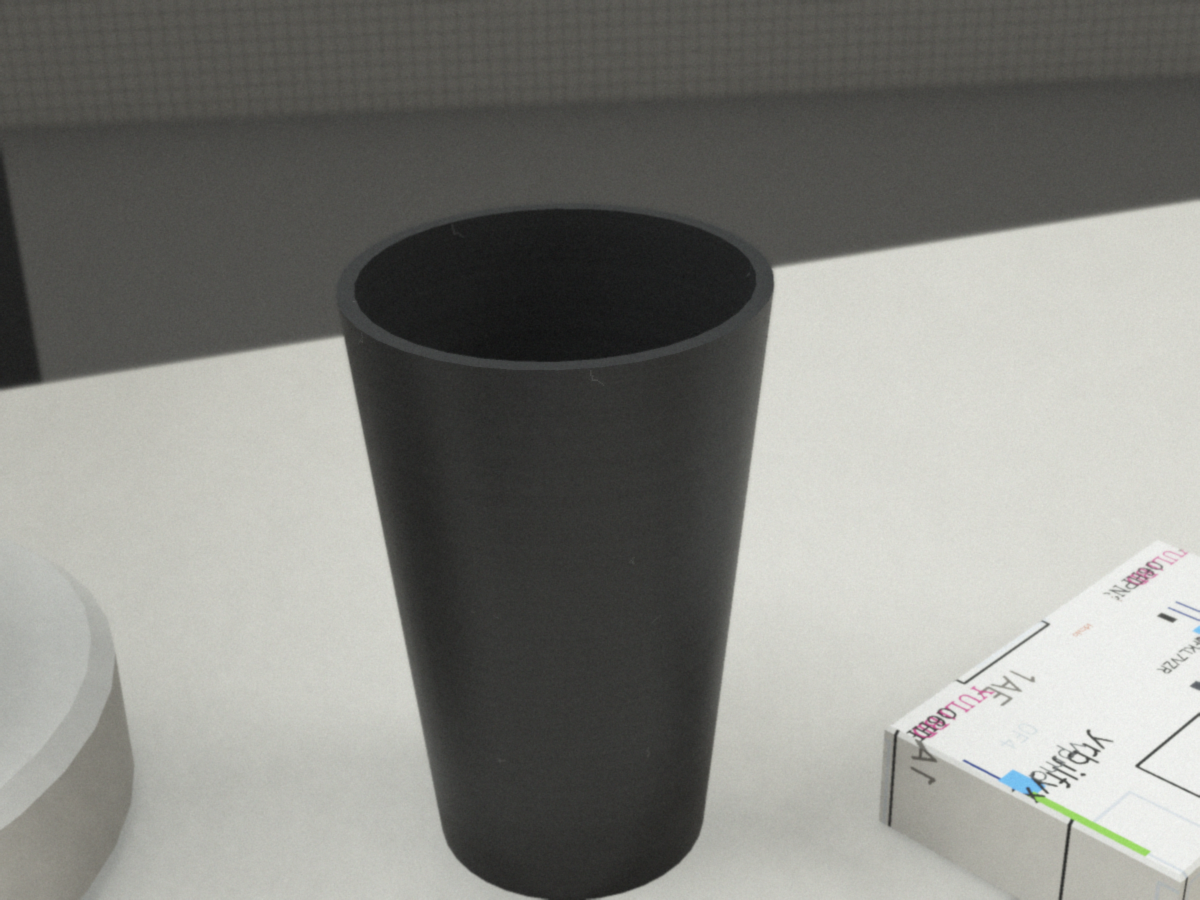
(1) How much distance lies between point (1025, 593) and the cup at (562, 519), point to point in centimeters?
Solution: 17.4
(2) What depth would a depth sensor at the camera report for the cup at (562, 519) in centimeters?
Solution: 29.0
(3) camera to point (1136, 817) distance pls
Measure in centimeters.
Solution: 31.9
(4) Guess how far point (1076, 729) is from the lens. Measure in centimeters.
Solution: 34.1
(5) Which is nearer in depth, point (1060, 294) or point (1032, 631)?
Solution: point (1032, 631)
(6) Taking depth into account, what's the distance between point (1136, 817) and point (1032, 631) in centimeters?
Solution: 5.9
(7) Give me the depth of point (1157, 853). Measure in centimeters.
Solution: 31.0
